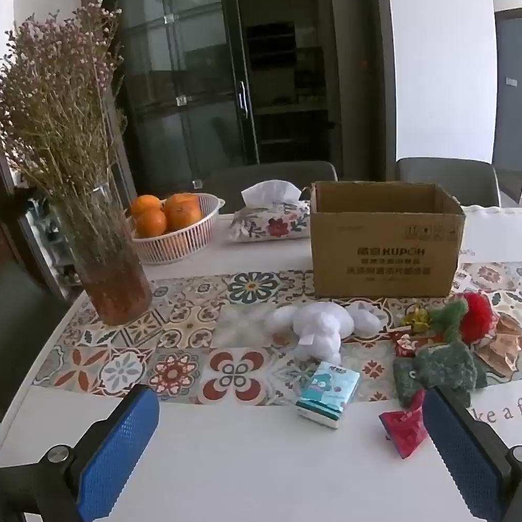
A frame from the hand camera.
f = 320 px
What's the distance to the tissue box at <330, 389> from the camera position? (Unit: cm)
35.6cm

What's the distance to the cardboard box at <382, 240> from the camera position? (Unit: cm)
44.3cm

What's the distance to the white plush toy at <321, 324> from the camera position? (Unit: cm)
39.1cm

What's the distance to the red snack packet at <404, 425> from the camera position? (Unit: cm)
30.8cm

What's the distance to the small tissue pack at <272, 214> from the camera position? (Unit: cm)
68.3cm

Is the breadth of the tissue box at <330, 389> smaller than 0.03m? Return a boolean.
False

